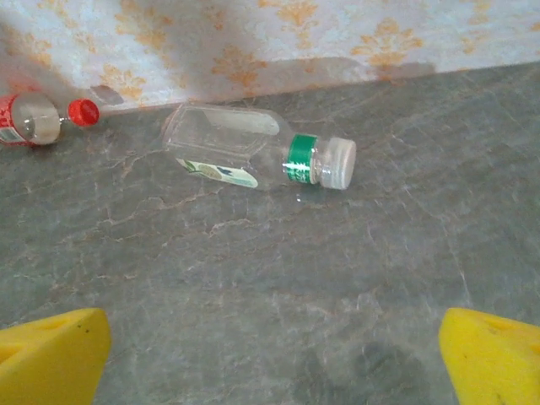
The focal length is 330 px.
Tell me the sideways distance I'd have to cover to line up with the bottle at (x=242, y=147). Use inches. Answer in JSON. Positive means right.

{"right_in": -1.0}

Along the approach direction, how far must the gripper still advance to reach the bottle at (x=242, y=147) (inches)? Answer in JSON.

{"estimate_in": 7.4}

